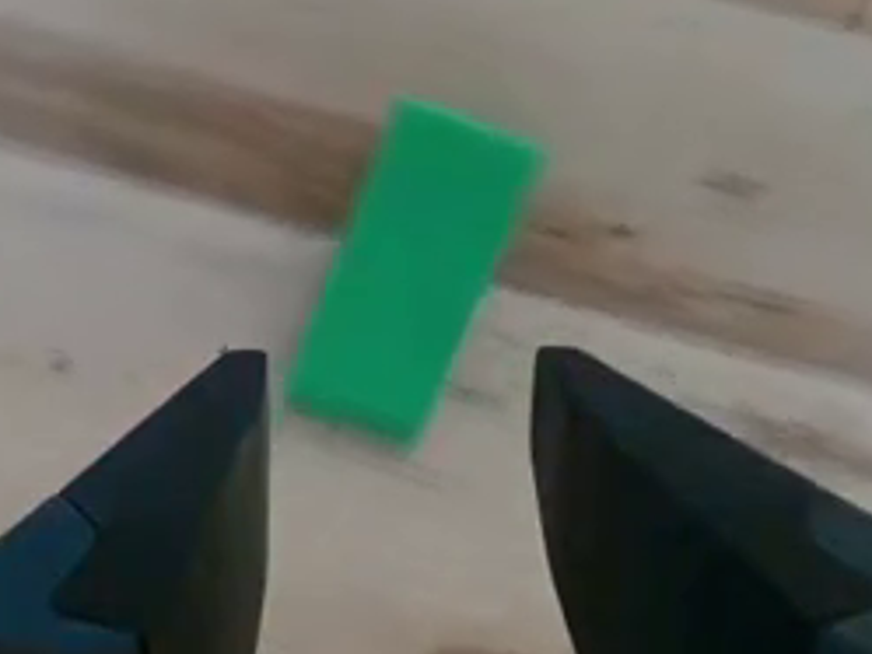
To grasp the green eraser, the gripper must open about 19 mm.
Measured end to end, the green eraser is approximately 46 mm.
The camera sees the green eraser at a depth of 148 mm.
